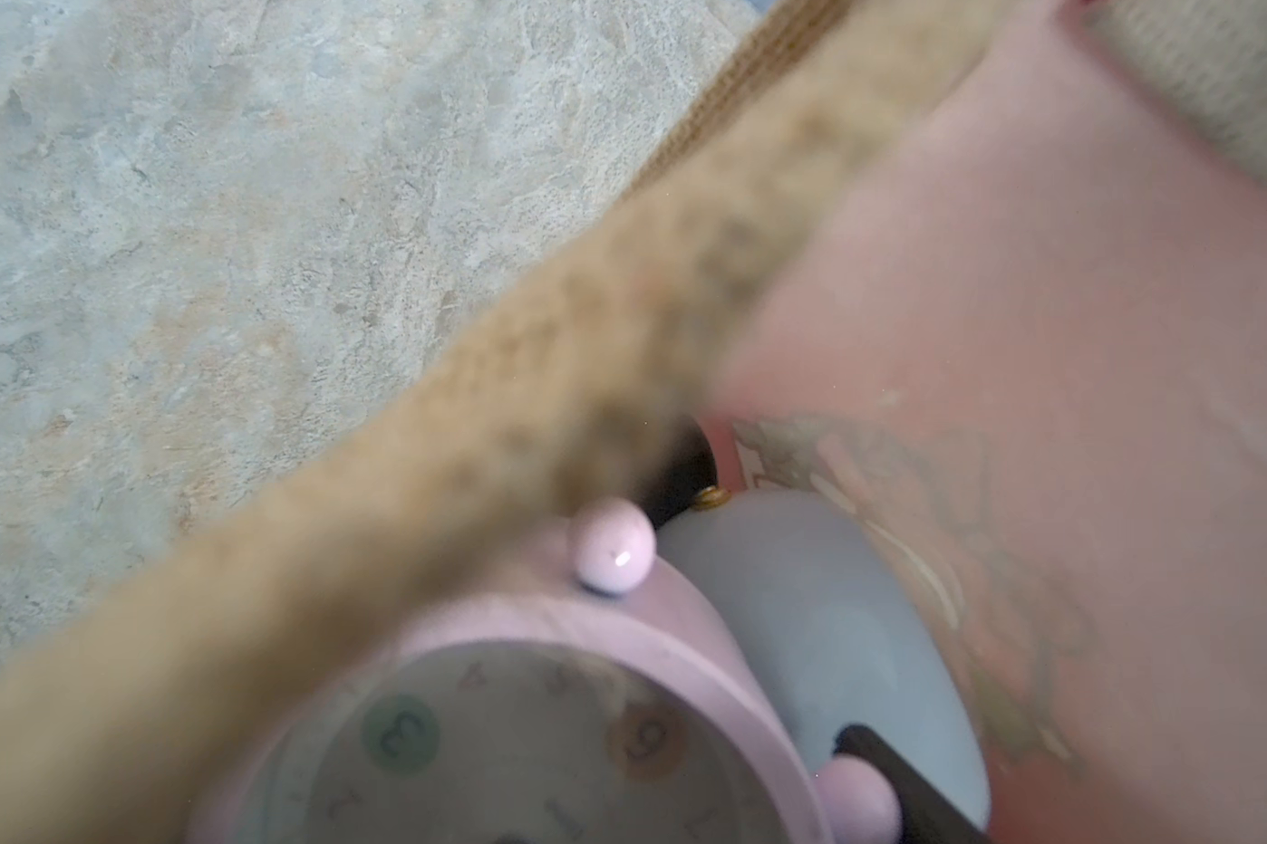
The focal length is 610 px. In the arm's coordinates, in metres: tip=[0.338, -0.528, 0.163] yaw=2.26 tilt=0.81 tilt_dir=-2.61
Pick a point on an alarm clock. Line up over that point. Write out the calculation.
Alarm clock: at (454, 805)
Where the gripper would land: (561, 748)
Gap right in the image: about -0.016 m
Gap up in the image: about -0.004 m
Image right, in the arm's axes = (cos(yaw), sin(yaw)) = (cos(2.26), sin(2.26)) = (-0.636, 0.772)
Image up, in the arm's axes = (-sin(yaw), cos(yaw)) = (-0.772, -0.636)
Move = gap right * image right + gap up * image up = -0.016 * (-0.636, 0.772) + (-0.004) * (-0.772, -0.636) = (0.013, -0.010) m
Goal = tip + move = (0.338, -0.528) + (0.013, -0.010) = (0.351, -0.538) m
Distance to move = sqrt(0.013^2 + (-0.010)^2) = 0.016 m
Lined up to begin with (within 0.02 m)? 0.016 < 0.02, so yes
